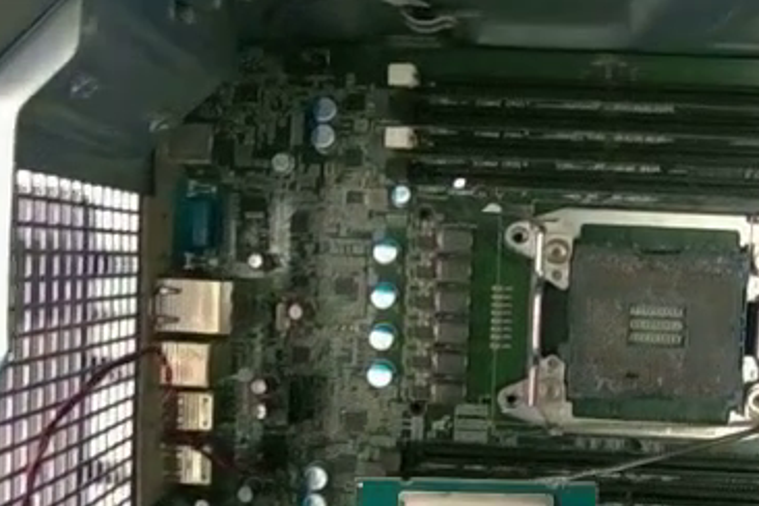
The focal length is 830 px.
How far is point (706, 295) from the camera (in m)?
0.276
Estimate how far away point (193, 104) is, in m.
0.233
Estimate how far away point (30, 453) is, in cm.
18.3
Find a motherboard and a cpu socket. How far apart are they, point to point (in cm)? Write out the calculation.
Motherboard: at (451, 262), depth: about 27.8 cm
Cpu socket: at (666, 314), depth: about 27.7 cm
Gap across the image: about 7.5 cm
Depth gap = 27.8 - 27.7 = 0.1 cm
Straight-line distance = sqrt(gap across the image^2 + depth gap^2) = sqrt(7.5^2 + 0.1^2) = 7.5 cm
